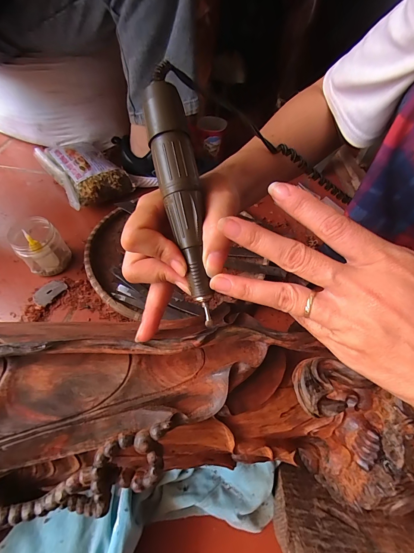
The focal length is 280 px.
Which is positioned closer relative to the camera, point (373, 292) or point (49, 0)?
point (373, 292)

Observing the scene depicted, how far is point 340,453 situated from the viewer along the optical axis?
0.259 m

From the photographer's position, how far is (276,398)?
0.230 metres

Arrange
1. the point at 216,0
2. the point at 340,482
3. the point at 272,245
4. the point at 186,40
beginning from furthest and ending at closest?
the point at 216,0 > the point at 186,40 > the point at 340,482 > the point at 272,245

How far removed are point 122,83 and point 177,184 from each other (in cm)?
68.3

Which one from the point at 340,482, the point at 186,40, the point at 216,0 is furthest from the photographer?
the point at 216,0

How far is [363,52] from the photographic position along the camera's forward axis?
25.0 cm

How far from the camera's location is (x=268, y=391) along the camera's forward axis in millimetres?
227

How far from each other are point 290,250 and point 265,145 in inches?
5.97

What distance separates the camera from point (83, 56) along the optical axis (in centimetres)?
61.3

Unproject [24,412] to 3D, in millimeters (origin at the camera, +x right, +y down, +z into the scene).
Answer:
(-117, 87, 183)

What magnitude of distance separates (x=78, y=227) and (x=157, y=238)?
0.475m

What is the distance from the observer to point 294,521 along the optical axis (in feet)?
0.932

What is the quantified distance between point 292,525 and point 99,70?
33.80 inches

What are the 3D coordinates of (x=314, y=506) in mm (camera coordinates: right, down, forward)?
(112, 238, 296)

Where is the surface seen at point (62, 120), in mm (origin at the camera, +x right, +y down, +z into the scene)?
(-351, -380, 693)

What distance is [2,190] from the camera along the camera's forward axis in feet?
2.192

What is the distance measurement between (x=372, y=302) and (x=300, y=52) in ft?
2.767

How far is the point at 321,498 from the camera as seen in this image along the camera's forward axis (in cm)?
30.2

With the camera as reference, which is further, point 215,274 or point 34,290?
point 34,290

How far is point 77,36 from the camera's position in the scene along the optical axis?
1.808ft

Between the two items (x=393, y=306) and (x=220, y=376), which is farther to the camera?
(x=220, y=376)

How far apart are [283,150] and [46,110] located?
66.8 centimetres
